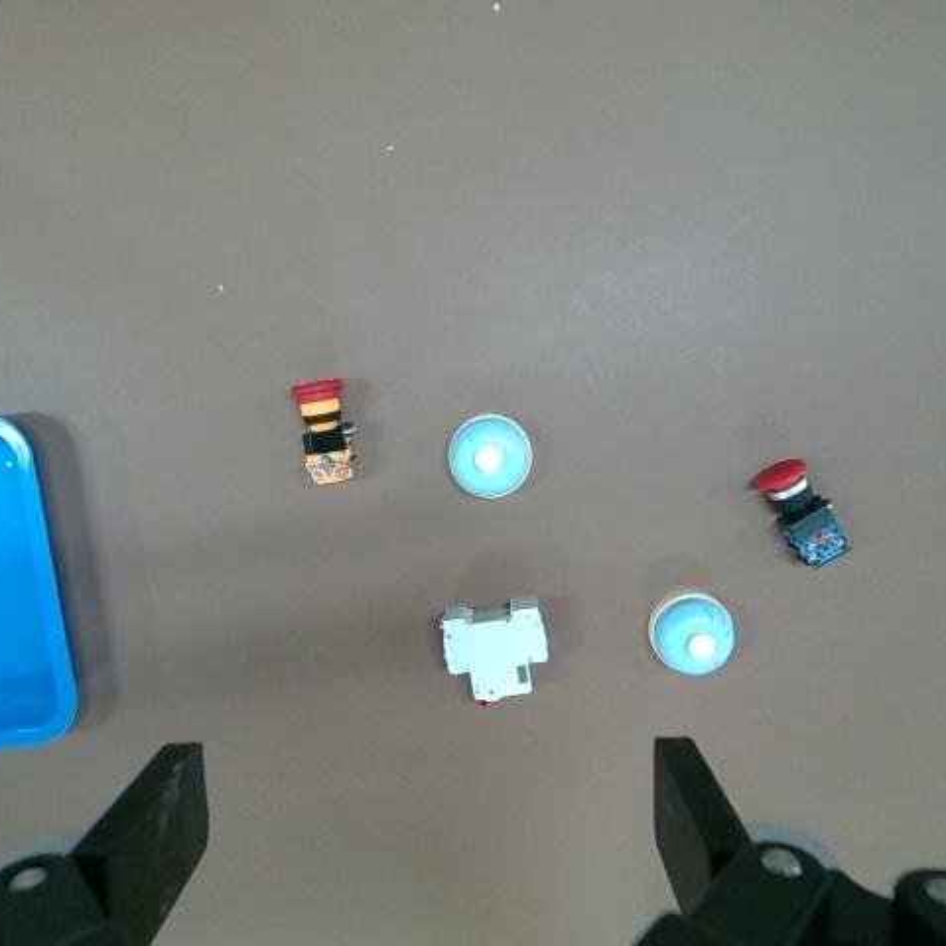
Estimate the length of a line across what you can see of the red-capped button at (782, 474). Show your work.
True size ≈ 3.7 cm
Endpoints: (757, 488), (804, 464)
Size in the image = √((804 − 757)² + (488 − 464)²) = 53 px
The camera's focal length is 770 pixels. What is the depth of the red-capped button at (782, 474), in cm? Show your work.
Distance = focal length × true size / size in the image = 770 × 3.7 / 53 = 53.8 cm
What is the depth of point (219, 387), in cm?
59.2
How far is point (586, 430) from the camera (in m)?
0.587
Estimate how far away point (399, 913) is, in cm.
63.9
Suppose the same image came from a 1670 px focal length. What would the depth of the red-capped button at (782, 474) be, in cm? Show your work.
Distance = focal length × true size / size in the image = 1670 × 3.7 / 53 = 116.6 cm
